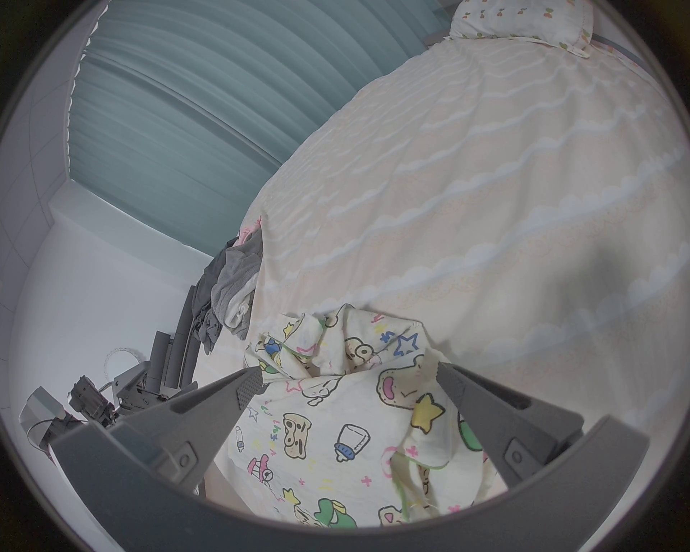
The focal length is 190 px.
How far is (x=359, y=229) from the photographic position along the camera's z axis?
23.9 centimetres

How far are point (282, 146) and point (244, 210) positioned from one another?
0.78 metres

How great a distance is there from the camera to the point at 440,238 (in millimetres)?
154

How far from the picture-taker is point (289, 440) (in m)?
0.14

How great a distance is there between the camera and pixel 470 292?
0.12m

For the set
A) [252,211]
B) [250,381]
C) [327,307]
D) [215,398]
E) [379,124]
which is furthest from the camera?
[252,211]

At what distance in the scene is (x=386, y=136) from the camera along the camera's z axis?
29.8 centimetres

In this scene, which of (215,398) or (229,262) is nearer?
(215,398)

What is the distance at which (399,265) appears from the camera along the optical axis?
17.6 cm

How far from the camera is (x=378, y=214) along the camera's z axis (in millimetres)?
225

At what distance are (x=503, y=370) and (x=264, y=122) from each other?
62.73 inches

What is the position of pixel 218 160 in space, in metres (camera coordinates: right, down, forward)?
(-1.020, -0.942, 1.171)

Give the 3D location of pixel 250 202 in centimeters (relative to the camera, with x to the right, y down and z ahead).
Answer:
(-89.0, -70.3, 157.4)

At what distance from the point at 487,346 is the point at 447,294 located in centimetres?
4.9

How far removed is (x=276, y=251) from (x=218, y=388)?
39.8 cm

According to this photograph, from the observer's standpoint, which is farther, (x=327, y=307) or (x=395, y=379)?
(x=327, y=307)

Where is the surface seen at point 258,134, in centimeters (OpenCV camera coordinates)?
(-61.8, -102.3, 106.8)

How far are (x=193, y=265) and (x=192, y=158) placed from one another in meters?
1.34

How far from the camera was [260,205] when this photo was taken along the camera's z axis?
945 mm

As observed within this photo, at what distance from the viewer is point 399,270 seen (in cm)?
17.3

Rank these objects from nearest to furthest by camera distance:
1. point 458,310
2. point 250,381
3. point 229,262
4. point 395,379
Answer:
point 250,381 < point 395,379 < point 458,310 < point 229,262

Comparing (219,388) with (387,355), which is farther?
(387,355)

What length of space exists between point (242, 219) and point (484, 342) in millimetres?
2112
